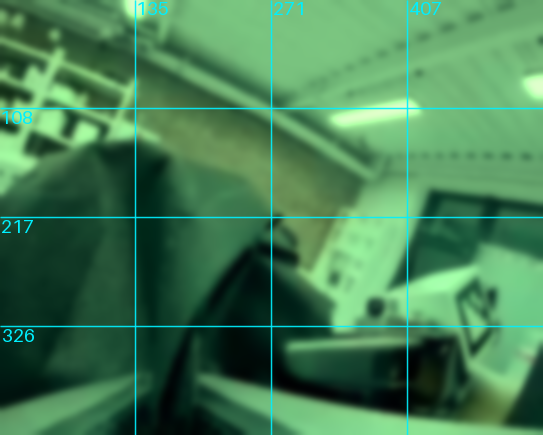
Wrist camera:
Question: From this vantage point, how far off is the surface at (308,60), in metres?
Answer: 3.43 m.

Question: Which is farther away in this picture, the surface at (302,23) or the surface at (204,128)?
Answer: The surface at (204,128).

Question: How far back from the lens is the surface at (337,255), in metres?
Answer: 5.15 m.

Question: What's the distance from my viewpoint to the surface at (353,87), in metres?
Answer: 3.38 m.

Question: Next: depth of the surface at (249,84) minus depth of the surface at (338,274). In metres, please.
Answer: -0.73 m.

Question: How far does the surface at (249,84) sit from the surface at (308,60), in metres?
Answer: 1.08 m.

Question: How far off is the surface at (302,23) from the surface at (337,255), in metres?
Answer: 3.42 m.

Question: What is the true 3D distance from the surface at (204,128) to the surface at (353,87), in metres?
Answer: 2.02 m.

